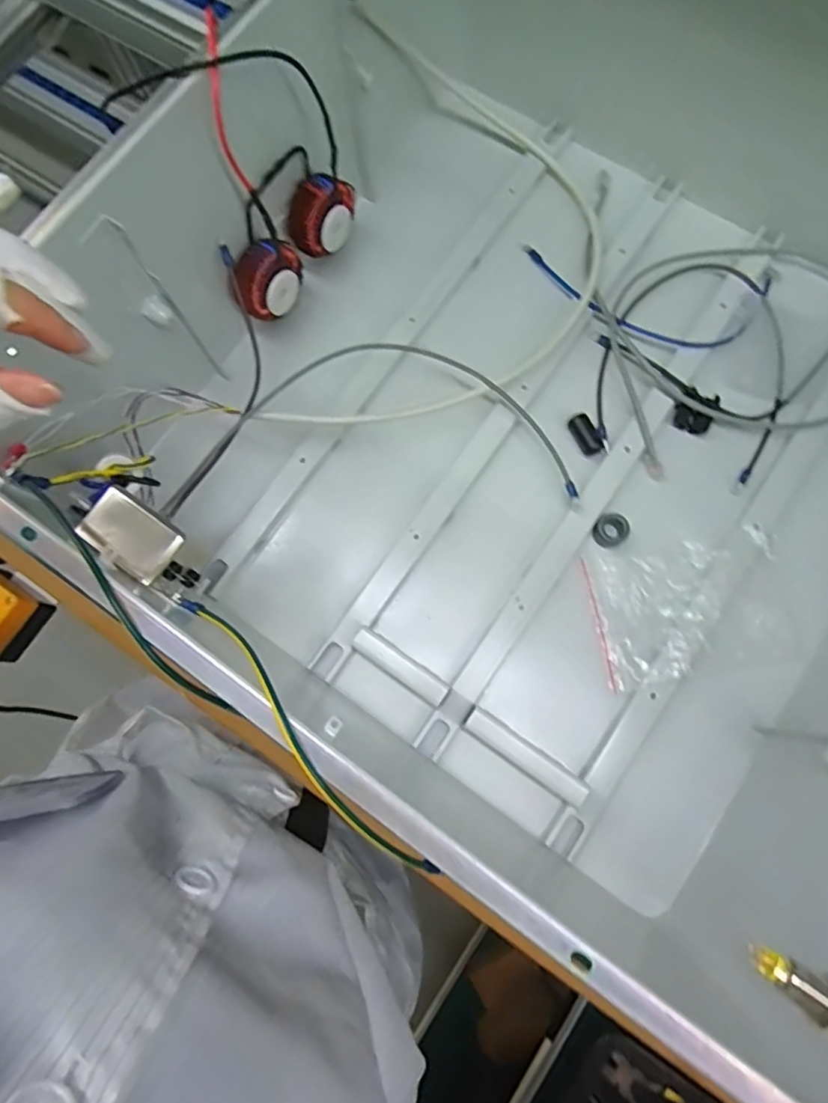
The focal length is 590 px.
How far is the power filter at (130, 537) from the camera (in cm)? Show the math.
Endpoints: (90, 507), (196, 584)
Actual size ≈ 8.1 cm
Size in pixels = sqrt((196 - 90)^2 + (584 - 507)^2) = 131 px
Depth = focal length * actual size / size in pixels = 590 * 8.1 / 131 = 36.5 cm
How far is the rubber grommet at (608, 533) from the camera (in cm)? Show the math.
Endpoints: (591, 530), (630, 530)
Actual size ≈ 3.4 cm
Size in pixels = 630 - 591 = 39 px
Depth = focal length * actual size / size in pixels = 590 * 3.4 / 39 = 51.4 cm
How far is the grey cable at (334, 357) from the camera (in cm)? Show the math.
Endpoints: (162, 510), (577, 492)
Actual size ≈ 36.0 cm
Size in pixels = sqrt((577 - 162)^2 + (510 - 492)^2) = 415 px
Depth = focal length * actual size / size in pixels = 590 * 36.0 / 415 = 51.2 cm
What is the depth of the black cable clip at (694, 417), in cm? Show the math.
Endpoints: (697, 389), (680, 431)
Actual size ≈ 4.1 cm
Size in pixels = sqrt((697 - 680)^2 + (431 - 389)^2) = 45 px
Depth = focal length * actual size / size in pixels = 590 * 4.1 / 45 = 53.8 cm
